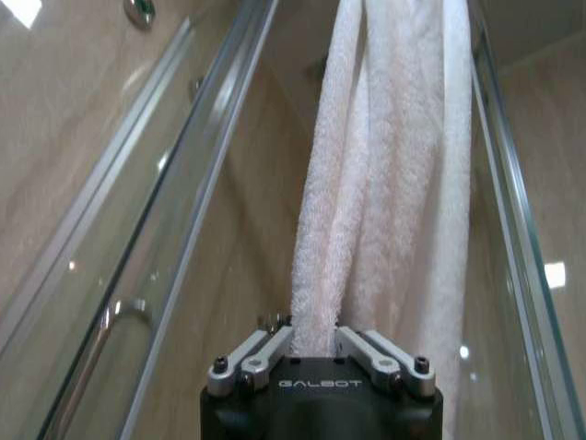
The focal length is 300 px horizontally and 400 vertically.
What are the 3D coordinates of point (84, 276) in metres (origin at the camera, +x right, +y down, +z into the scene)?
(-0.457, 0.092, 0.648)

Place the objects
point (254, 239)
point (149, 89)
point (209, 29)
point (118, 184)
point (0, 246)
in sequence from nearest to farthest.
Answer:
1. point (0, 246)
2. point (118, 184)
3. point (149, 89)
4. point (209, 29)
5. point (254, 239)

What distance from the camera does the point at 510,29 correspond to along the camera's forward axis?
1.165m

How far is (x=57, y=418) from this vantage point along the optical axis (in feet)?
1.018

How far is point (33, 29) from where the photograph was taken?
0.704 meters

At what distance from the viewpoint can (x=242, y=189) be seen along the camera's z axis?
119.3 cm

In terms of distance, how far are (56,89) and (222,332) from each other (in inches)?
26.68

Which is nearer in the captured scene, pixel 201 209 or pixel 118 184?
pixel 201 209

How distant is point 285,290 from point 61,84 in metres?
0.906

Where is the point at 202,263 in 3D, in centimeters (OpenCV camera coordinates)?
(-29.8, 10.6, 97.7)

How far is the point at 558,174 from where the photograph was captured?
965mm

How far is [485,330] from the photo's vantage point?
0.862m

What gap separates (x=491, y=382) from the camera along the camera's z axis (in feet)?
2.591

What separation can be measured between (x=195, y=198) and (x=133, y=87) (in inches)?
24.70

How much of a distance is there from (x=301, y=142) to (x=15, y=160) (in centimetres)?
119.2

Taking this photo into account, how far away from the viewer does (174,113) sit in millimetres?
927

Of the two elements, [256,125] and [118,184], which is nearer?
[118,184]
